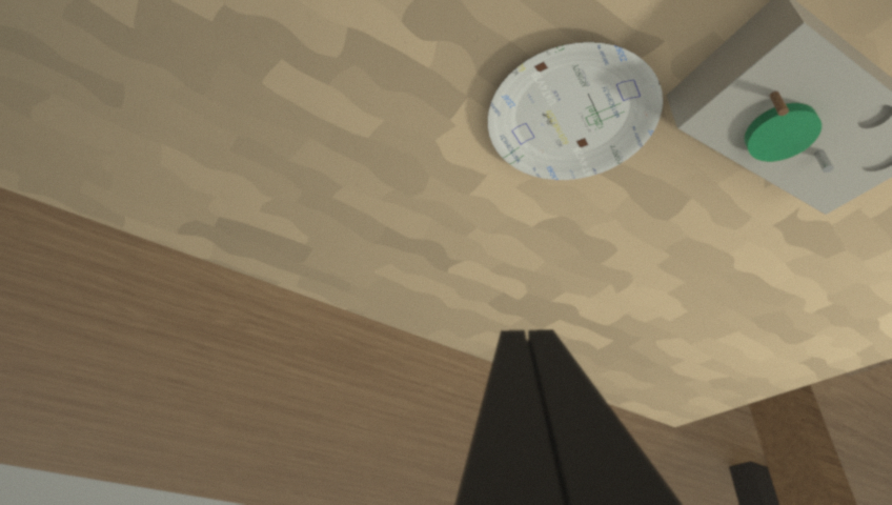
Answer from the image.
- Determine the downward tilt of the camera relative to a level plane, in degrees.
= 37
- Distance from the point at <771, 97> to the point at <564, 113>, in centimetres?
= 14
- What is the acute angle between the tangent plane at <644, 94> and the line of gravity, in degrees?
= 69
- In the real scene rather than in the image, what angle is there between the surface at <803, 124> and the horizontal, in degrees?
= 0
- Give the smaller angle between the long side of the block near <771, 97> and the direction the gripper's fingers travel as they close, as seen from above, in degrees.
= 32
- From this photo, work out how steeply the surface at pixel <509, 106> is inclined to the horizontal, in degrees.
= 21
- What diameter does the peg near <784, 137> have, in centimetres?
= 5
